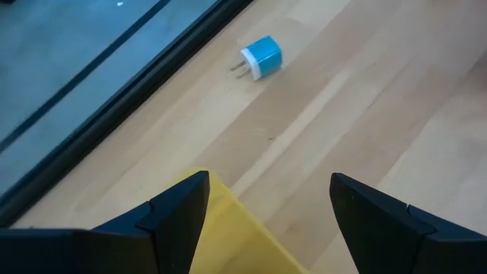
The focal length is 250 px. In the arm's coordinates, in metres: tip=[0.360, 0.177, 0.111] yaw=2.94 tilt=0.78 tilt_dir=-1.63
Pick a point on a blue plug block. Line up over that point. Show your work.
Blue plug block: at (261, 58)
Where the gripper would land: (276, 215)
Offset right in the image ≈ -0.006 m
Offset up in the image ≈ 0.145 m
Image right, in the arm's axes = (cos(yaw), sin(yaw)) = (cos(2.94), sin(2.94)) = (-0.980, 0.200)
Image up, in the arm's axes = (-sin(yaw), cos(yaw)) = (-0.200, -0.980)
Move = offset right * image right + offset up * image up = -0.006 * (-0.980, 0.200) + 0.145 * (-0.200, -0.980) = (-0.023, -0.143) m
Goal = tip + move = (0.360, 0.177) + (-0.023, -0.143) = (0.337, 0.034) m
Length of the move = sqrt((-0.023)^2 + (-0.143)^2) = 0.145 m
Already lined up (within 0.02 m)? 0.145 >= 0.02, so no
